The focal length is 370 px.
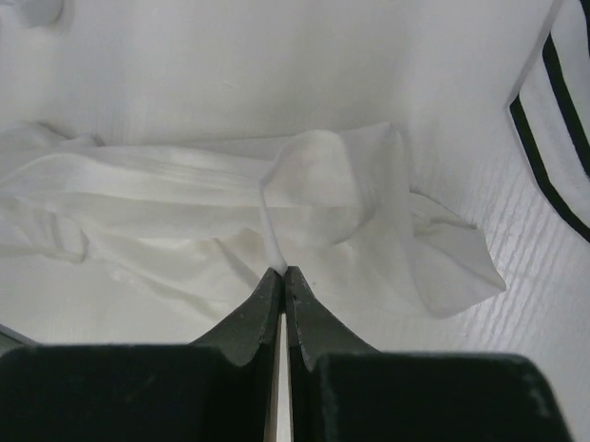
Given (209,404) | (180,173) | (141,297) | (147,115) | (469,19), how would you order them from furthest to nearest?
(141,297) → (147,115) → (180,173) → (469,19) → (209,404)

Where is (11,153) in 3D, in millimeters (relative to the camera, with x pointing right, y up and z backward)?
(-205, 49, -266)

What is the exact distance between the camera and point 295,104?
0.216 meters

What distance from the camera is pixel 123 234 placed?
230 millimetres

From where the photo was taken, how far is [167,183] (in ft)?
0.731

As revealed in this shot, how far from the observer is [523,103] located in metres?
0.175

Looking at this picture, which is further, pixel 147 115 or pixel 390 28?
pixel 147 115

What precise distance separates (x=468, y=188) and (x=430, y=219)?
0.080ft

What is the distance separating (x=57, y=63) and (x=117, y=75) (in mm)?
56

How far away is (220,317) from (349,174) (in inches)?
5.10

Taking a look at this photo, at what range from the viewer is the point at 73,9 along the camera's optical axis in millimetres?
258

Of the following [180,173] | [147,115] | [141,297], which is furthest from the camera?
[141,297]

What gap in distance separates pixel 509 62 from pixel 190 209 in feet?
0.611

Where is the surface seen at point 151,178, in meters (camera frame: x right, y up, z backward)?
(-0.087, 0.026, -0.224)

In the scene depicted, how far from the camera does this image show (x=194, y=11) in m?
0.229

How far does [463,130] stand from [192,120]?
161 millimetres

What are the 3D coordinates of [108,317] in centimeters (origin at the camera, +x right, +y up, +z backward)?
(-14.4, -7.5, -28.4)

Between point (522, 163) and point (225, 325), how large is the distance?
169mm

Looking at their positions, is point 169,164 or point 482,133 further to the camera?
point 169,164

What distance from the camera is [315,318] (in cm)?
9.2

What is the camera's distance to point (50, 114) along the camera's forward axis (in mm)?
277

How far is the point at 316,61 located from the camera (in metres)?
0.209

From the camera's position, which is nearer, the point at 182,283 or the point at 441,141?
the point at 441,141
